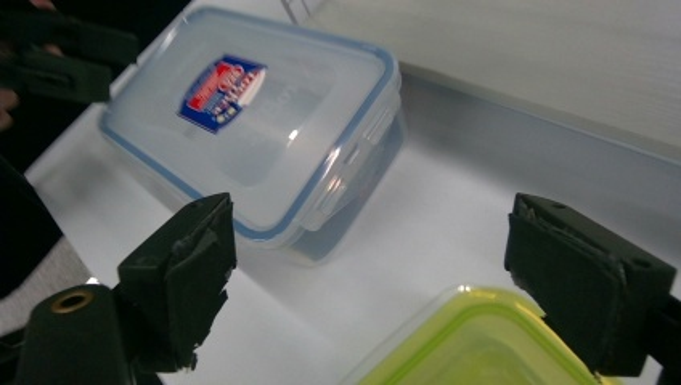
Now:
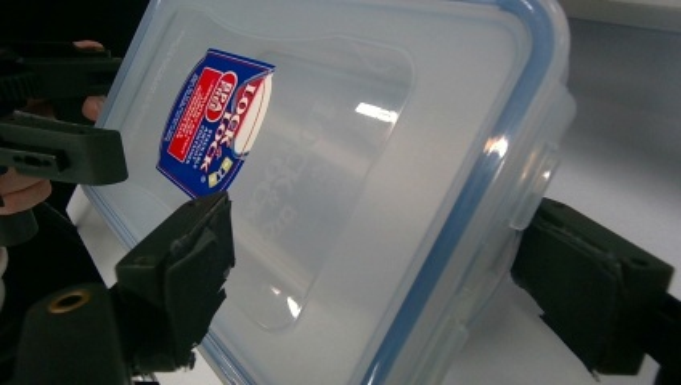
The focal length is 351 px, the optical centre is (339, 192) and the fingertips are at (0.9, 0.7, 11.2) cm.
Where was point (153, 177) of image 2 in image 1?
[173, 120]
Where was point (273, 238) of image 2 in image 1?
[250, 148]
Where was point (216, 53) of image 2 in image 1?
[229, 56]
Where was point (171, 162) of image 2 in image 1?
[189, 111]
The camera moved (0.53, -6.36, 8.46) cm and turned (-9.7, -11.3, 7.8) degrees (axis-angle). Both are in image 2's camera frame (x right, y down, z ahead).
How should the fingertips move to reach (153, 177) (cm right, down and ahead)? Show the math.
In image 1: (173, 120)
Lens distortion: small
Without the rotation = (173, 120) rotated by (9.7, 11.3, -7.8) degrees = (234, 82)
Disparity in y = 82 − 177 = -95 px
Pixels from centre = 82 − 192 = -110 px
Depth = (focal length × move down − pixels from centre × move ahead) ÷ disparity = (351 × (-6.36) − (-110) × 8.46) ÷ (-95) = (-2232.36 − (-930.6)) ÷ (-95) = -1301.76 ÷ (-95) = 13.7 cm
Right of the camera = (x − centre x) × depth ÷ focal length = (153 − 339) × 13.7 ÷ 351 = -7.3 cm
Down from the camera = (y − centre y) × depth ÷ focal length = (177 − 192) × 13.7 ÷ 351 = -0.6 cm
From the fingertips = (right, down, depth) − fingertips = (-7.3, -0.6, 13.7) − (0.9, 0.7, 11.2) = (-8.2, -1.3, 2.5) cm
Between the fingers? no
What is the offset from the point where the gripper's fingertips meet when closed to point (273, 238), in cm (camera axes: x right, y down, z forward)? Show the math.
In image 1: (250, 148)
Lens distortion: small
Without the rotation = (250, 148) rotated by (9.7, 11.3, -7.8) degrees = (310, 96)
Disparity in y = 96 − 238 = -142 px
Pixels from centre = 96 − 192 = -96 px
Depth = (focal length × move down − pixels from centre × move ahead) ÷ disparity = (351 × (-6.36) − (-96) × 8.46) ÷ (-142) = (-2232.36 − (-812.16)) ÷ (-142) = -1420.2 ÷ (-142) = 10.0 cm
Right of the camera = (x − centre x) × depth ÷ focal length = (273 − 339) × 10.0 ÷ 351 = -1.9 cm
Down from the camera = (y − centre y) × depth ÷ focal length = (238 − 192) × 10.0 ÷ 351 = 1.3 cm
From the fingertips = (right, down, depth) − fingertips = (-1.9, 1.3, 10.0) − (0.9, 0.7, 11.2) = (-2.8, 0.6, -1.2) cm
Between the fingers? maybe
